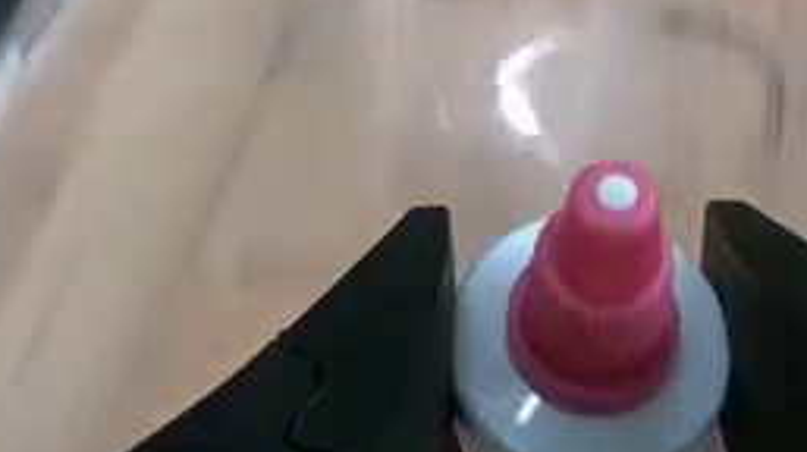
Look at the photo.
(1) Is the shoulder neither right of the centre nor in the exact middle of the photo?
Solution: no
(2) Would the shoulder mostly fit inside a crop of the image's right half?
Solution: yes
